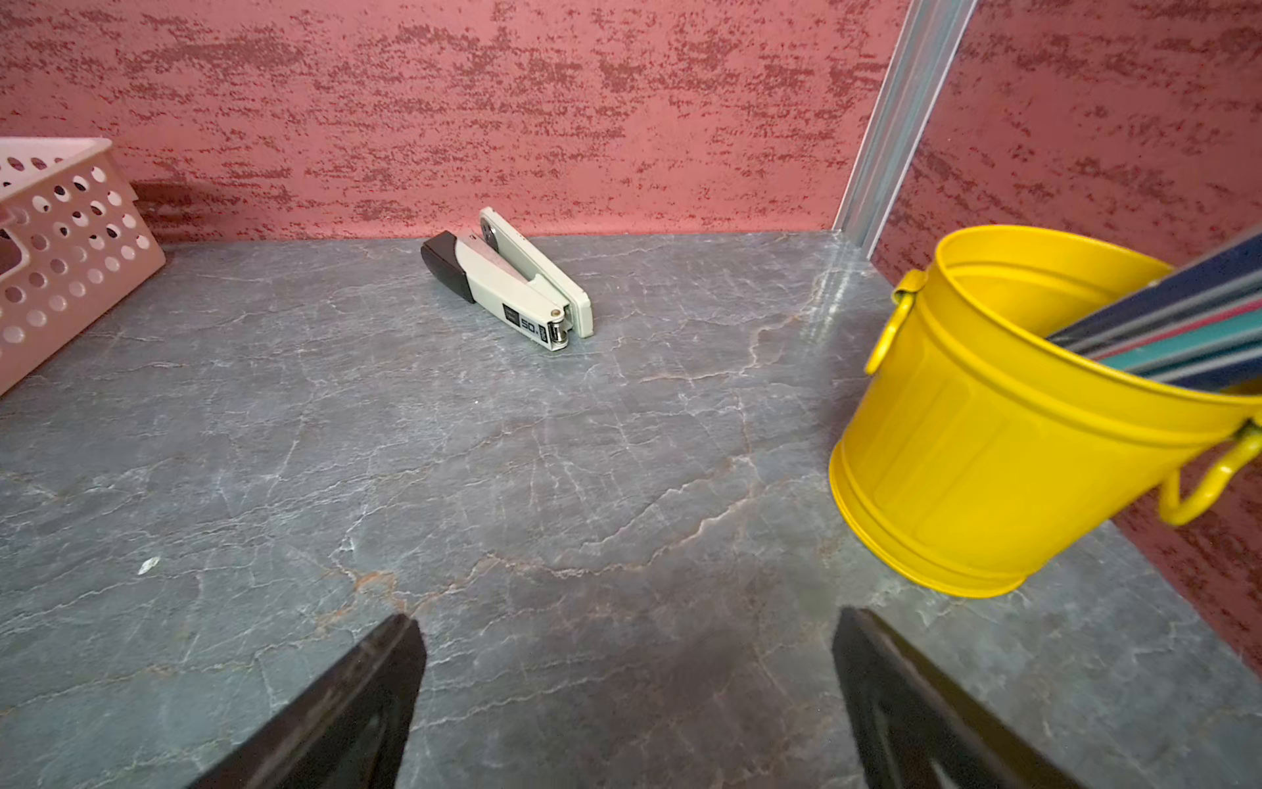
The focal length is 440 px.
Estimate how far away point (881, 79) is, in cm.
39.1
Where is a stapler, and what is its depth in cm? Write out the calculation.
Location: (501, 275)
Edges: (488, 310), (540, 252)
Apparent size = √((540 - 488)² + (310 - 252)²) = 78 px
Physical size ≈ 5.2 cm
Distance = focal length × physical size / apparent size = 440 × 5.2 / 78 = 29.3 cm
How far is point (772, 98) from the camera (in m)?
0.39
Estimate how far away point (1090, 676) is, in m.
0.17
